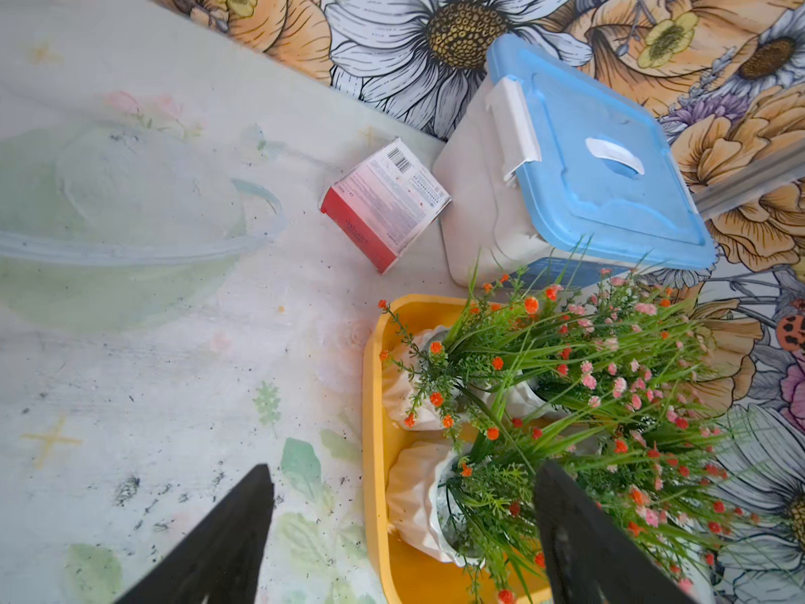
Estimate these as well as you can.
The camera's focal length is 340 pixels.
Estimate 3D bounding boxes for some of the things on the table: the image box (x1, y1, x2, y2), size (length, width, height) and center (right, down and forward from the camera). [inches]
- red and white box: [320, 138, 451, 274]; [5.1, 4.0, 1.7]; [-0.8, -4.3, 16.3] in

